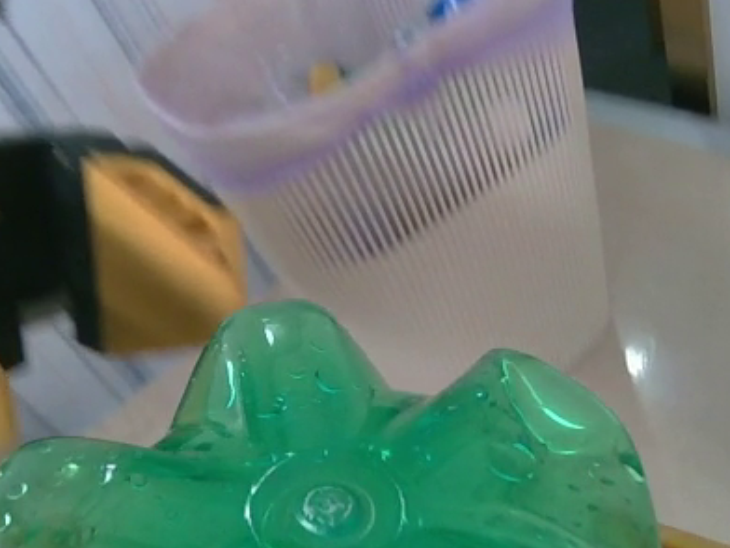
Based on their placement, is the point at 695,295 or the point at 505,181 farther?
the point at 695,295

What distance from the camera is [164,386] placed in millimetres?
725

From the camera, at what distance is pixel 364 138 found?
371 millimetres

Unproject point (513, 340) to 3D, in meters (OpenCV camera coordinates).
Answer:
(0.100, 0.045, 0.502)

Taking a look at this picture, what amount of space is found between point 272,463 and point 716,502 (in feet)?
1.53

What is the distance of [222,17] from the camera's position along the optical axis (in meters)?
0.54

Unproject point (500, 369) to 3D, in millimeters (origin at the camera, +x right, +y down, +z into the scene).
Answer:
(12, 8, 65)

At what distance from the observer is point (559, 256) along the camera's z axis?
1.651 feet

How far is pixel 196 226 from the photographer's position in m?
0.19

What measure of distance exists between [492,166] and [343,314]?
129mm

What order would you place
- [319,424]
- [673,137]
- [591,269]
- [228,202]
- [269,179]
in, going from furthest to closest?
[673,137], [591,269], [228,202], [269,179], [319,424]

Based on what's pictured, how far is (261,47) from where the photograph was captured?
1.845 ft

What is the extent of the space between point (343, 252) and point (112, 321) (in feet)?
0.74

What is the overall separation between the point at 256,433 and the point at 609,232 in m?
0.63

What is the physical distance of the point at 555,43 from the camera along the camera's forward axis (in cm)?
41.8

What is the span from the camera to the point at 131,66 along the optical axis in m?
0.68

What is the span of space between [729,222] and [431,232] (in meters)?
0.32

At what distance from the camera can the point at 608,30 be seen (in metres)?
2.32

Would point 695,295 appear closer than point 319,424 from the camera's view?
No

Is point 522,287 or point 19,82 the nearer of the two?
point 522,287

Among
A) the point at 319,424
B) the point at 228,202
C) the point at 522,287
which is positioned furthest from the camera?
the point at 522,287

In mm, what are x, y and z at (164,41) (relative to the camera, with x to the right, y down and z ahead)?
(-143, -165, 519)
